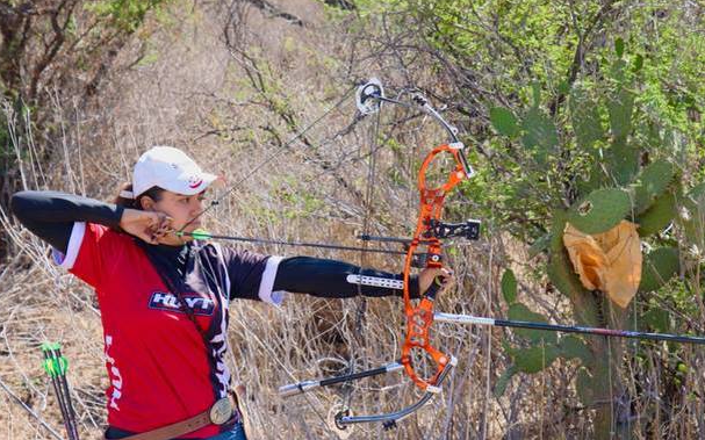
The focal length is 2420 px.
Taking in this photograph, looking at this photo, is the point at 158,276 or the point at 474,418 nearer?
the point at 158,276

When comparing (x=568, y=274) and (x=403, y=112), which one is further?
(x=403, y=112)

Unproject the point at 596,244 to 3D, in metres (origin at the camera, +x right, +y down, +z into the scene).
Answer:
(0.82, 0.08, 8.10)

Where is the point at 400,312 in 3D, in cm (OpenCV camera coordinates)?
(19, 37, 952)

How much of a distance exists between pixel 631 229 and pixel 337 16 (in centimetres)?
997

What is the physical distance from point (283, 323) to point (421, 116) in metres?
2.51

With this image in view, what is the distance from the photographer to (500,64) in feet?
33.1

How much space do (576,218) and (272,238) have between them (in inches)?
112

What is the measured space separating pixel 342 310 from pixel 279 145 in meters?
2.31

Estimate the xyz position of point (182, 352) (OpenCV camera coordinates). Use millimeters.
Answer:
(-477, 373, 6793)

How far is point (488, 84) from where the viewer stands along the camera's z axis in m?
10.5

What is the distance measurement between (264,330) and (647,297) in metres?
1.61

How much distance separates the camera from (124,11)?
17149mm

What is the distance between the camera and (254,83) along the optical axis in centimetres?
1541

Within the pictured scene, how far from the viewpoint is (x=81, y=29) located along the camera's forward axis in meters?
17.7

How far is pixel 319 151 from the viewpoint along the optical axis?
1212 cm

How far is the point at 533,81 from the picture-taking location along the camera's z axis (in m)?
8.59

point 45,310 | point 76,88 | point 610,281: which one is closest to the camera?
point 610,281

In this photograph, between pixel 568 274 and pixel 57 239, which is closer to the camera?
pixel 57 239

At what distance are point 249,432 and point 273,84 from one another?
8901 millimetres

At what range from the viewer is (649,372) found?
29.2ft

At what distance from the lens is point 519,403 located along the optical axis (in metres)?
9.08

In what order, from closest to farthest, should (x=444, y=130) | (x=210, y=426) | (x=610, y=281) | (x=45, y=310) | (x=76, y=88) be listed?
(x=210, y=426), (x=610, y=281), (x=444, y=130), (x=45, y=310), (x=76, y=88)
